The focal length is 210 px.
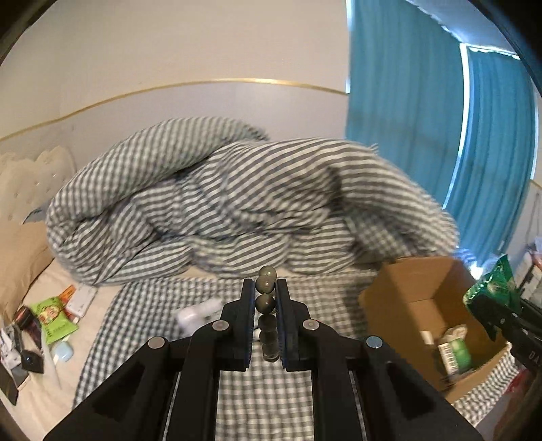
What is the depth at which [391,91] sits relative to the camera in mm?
1090

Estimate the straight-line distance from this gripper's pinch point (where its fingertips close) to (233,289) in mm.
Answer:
383

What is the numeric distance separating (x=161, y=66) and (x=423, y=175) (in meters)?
2.310

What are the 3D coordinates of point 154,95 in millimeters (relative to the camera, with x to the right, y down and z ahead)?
(-669, -841, 950)

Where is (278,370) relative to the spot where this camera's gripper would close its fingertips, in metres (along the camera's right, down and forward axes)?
(0.029, 0.219, 0.192)

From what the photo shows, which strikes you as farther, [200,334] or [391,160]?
[391,160]

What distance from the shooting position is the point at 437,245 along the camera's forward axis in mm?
351

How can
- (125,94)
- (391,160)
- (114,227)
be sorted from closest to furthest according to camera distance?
(114,227)
(125,94)
(391,160)

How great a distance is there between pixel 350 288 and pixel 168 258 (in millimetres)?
472

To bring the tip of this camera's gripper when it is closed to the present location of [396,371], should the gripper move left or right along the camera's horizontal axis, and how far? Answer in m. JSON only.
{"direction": "right", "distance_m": 0.043}

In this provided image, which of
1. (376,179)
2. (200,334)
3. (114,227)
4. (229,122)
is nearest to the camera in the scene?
(200,334)

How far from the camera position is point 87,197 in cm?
32.0

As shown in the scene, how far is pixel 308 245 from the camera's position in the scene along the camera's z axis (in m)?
0.534

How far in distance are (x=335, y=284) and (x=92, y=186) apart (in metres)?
0.614

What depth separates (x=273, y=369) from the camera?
12.78 inches

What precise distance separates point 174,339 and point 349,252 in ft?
1.582

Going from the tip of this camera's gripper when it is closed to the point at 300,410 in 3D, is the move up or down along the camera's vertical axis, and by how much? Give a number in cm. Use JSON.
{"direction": "down", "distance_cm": 26.6}

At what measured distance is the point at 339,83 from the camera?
1038 millimetres

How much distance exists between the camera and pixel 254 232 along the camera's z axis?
1.734ft

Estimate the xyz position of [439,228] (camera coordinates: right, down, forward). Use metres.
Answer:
(0.406, -0.010, 0.355)

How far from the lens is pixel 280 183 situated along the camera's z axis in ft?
1.412

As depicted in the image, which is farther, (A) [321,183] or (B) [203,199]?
(B) [203,199]

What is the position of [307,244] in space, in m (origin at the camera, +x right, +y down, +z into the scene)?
(0.113, 0.032, 0.535)

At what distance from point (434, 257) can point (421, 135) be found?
165.3 centimetres

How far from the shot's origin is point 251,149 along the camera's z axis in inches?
16.93

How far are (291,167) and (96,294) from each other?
0.609 meters

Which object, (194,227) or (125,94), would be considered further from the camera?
(125,94)
